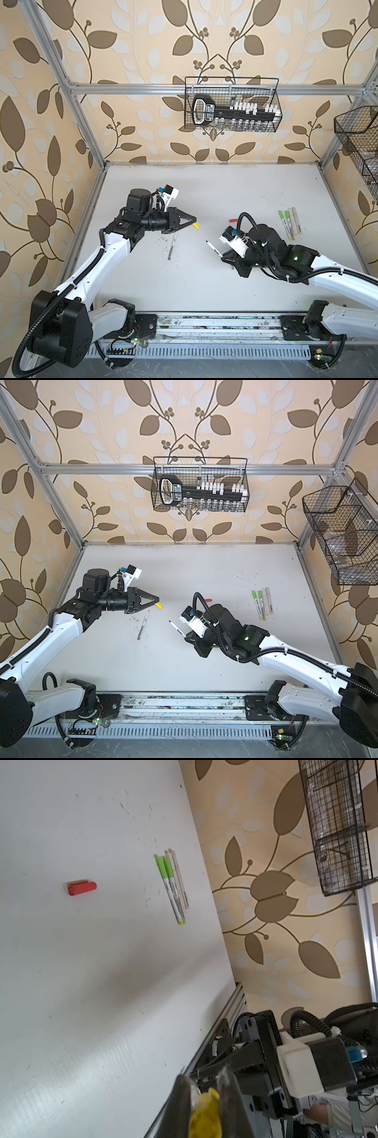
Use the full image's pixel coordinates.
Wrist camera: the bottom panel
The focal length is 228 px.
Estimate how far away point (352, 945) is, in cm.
67.9
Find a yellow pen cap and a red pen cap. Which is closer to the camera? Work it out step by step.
Yellow pen cap: pixel (205, 1124), depth ≈ 7.7 cm
Red pen cap: pixel (81, 888), depth ≈ 30.8 cm
Comparison: 7.7 < 30.8
Closer: yellow pen cap
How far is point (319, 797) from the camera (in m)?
0.545
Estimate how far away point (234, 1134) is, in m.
0.063
